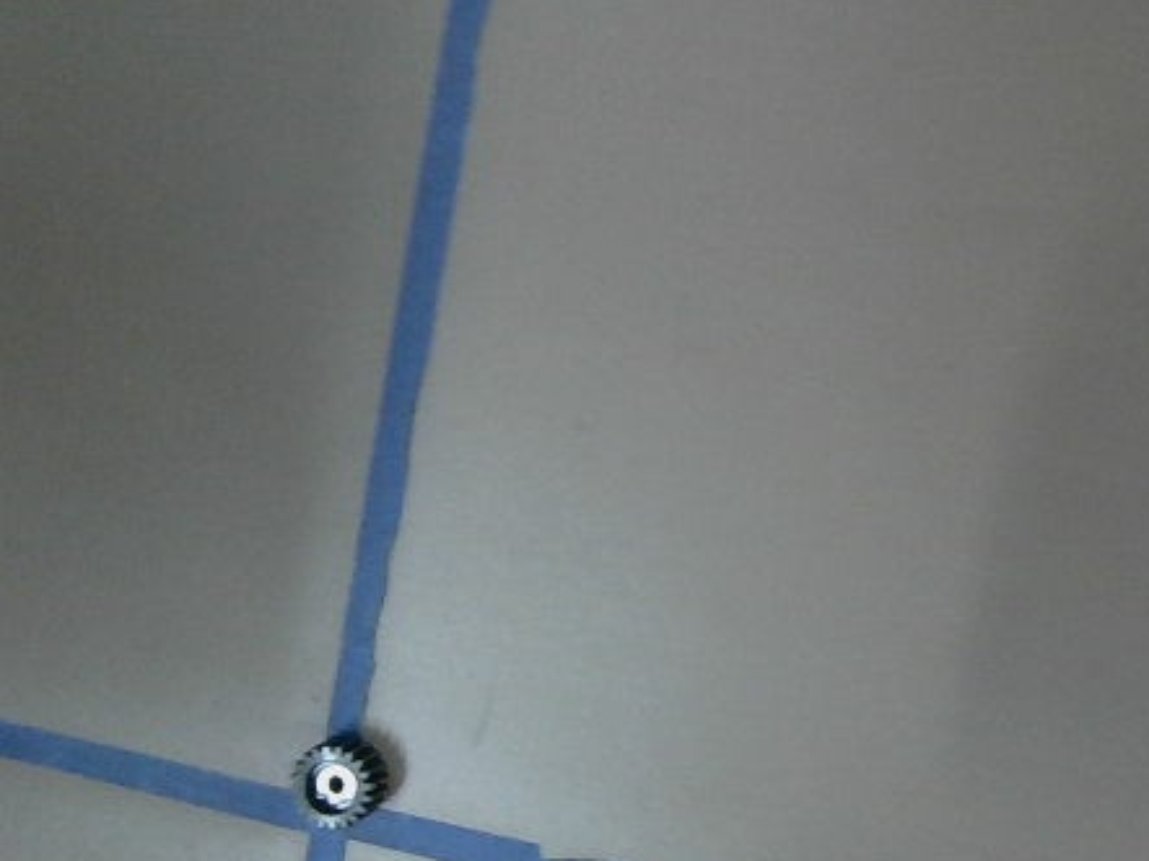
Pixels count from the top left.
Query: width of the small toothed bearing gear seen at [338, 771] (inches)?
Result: 0.9
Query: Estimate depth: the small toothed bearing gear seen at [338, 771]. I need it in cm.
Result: 30.1
